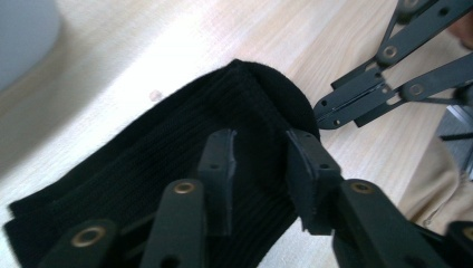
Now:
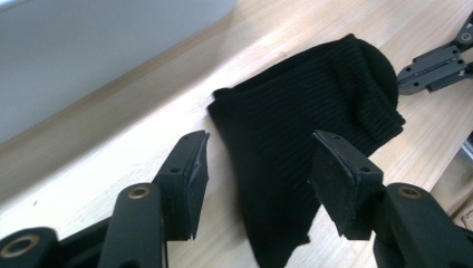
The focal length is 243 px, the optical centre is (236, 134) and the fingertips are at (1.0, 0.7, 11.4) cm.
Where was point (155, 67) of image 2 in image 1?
out of view
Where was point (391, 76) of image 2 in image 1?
[304, 106]
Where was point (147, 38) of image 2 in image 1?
out of view
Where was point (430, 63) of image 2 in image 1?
[350, 92]
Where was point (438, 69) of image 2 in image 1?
[361, 101]
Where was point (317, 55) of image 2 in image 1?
[194, 96]
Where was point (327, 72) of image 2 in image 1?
[211, 119]
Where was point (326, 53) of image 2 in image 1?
[205, 91]
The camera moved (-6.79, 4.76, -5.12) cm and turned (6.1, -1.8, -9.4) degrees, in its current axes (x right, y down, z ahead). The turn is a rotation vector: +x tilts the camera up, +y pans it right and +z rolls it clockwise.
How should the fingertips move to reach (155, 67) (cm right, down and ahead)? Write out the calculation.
In image 1: out of view, so can't triangulate
Estimated depth ≈ 15.1 cm
Right of the camera = (x − centre x) × depth / focal length = (155 − 236) × 15.1 / 243 = -5.0 cm
Down from the camera = (y − centre y) × depth / focal length = (67 − 134) × 15.1 / 243 = -4.2 cm
Offset = (right, down, depth) − fingertips = (-5.0, -4.2, 15.1) − (1.0, 0.7, 11.4) = (-6.0, -4.9, 3.7) cm
Would the fingertips close on that exact spot? no
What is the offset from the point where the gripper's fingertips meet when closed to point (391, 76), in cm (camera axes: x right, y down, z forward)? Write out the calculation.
In image 1: (304, 106)
Lens distortion: small
With the camera's turn undone = (304, 106) rotated by (-6.1, 1.8, 9.4) degrees = (314, 144)
Disparity in x = 314 − 391 = -77 px
Pixels from centre = 314 − 236 = 78 px
Depth = (focal length × move right − pixels from centre × move ahead) / disparity = (243 × (-6.79) − 78 × (-5.12)) / (-77) = (-1649.97 − (-399.36)) / (-77) = -1250.61 / (-77) = 16.2 cm
Right of the camera = (x − centre x) × depth / focal length = (391 − 236) × 16.2 / 243 = 10.3 cm
Down from the camera = (y − centre y) × depth / focal length = (76 − 134) × 16.2 / 243 = -3.9 cm
Offset = (right, down, depth) − fingertips = (10.3, -3.9, 16.2) − (1.0, 0.7, 11.4) = (9.3, -4.6, 4.8) cm
Would the fingertips close on that exact spot? no
